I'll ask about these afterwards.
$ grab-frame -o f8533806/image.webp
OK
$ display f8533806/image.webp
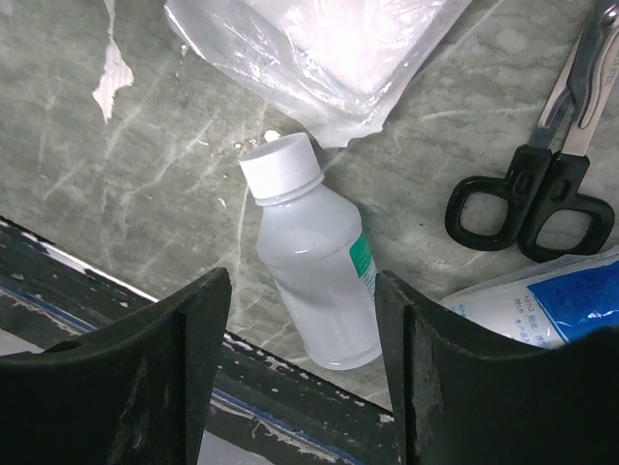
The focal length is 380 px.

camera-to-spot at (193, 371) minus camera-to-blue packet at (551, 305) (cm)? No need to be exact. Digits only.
-4
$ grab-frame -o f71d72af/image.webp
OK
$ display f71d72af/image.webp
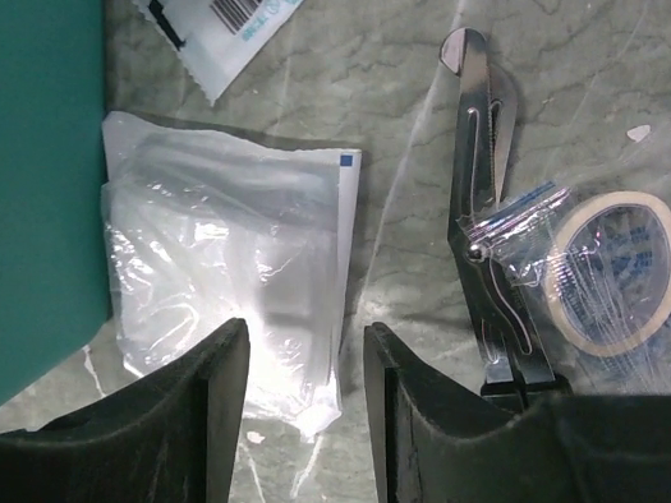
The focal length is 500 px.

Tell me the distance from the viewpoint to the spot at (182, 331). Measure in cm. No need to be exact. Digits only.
18
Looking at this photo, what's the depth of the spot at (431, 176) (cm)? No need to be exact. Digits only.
14
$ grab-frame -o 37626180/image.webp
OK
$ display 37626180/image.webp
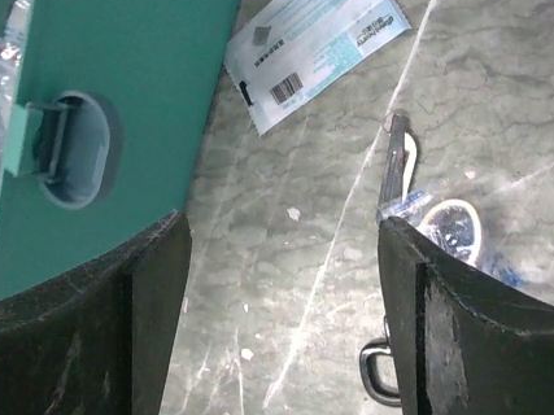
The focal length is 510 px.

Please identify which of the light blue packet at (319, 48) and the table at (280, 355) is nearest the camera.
light blue packet
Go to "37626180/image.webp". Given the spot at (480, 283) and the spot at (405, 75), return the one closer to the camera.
spot at (480, 283)
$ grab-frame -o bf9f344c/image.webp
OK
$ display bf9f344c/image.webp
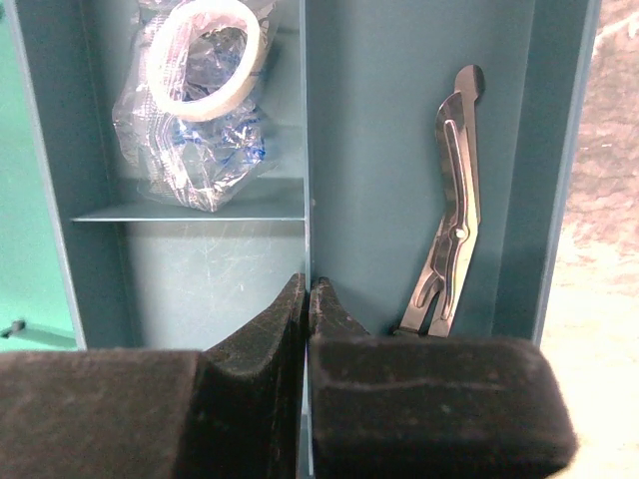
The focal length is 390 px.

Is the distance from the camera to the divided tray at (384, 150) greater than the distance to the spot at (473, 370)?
Yes.
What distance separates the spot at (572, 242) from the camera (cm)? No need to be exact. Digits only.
30
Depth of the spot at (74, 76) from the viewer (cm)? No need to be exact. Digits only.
14
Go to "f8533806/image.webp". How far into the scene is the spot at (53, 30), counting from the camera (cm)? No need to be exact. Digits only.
17
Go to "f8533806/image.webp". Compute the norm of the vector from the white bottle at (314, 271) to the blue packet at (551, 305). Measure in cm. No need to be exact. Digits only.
9
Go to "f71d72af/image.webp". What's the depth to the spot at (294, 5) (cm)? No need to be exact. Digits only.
13
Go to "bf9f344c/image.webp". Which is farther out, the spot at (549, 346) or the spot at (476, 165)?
spot at (549, 346)
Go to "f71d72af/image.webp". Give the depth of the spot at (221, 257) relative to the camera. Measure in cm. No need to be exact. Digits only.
16
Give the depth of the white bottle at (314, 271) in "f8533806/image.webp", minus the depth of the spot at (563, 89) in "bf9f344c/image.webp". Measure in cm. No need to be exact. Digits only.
3
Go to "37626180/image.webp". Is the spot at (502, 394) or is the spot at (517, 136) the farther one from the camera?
spot at (517, 136)
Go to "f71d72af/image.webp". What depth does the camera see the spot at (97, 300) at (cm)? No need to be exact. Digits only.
19
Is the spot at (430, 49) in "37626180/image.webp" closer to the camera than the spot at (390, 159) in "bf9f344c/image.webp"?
No.
